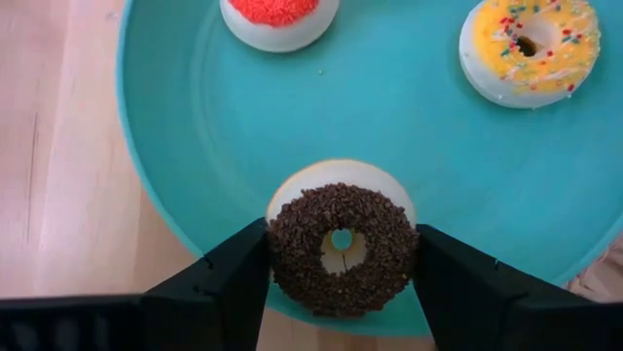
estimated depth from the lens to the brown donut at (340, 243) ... 0.096m
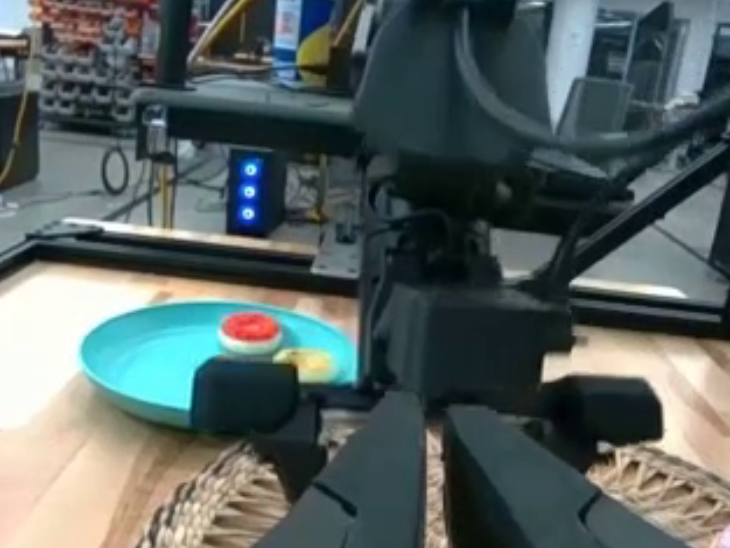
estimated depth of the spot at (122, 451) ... 0.357m
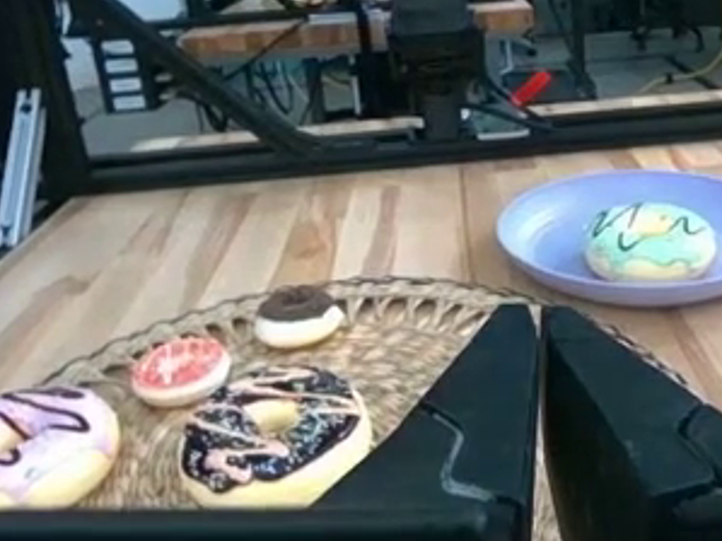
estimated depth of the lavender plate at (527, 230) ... 0.550m
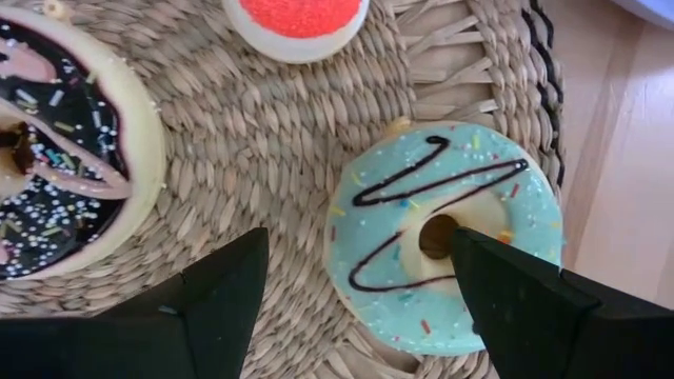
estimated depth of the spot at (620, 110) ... 0.150m
